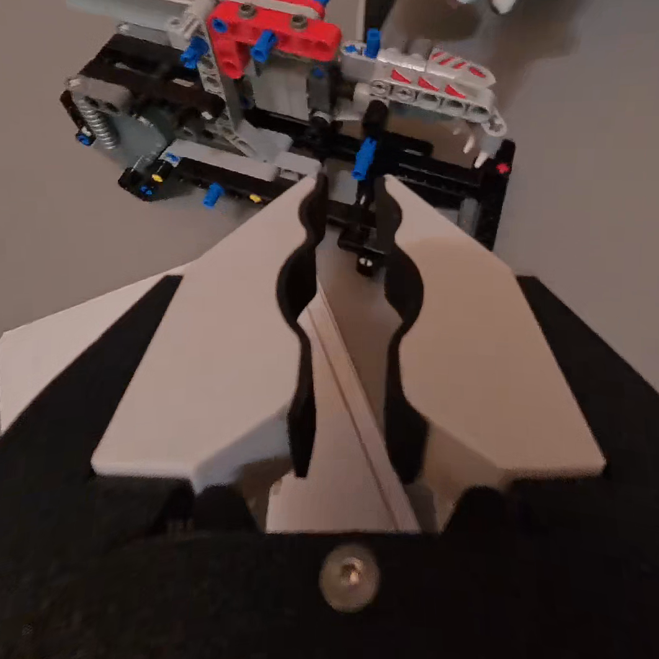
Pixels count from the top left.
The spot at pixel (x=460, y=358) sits 8 centimeters from the camera.
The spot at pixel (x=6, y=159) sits 24 centimeters from the camera.
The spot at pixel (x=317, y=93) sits 15 centimeters from the camera.
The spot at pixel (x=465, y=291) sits 9 centimeters from the camera.
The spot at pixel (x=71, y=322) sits 21 centimeters from the camera.
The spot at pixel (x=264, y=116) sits 18 centimeters from the camera.
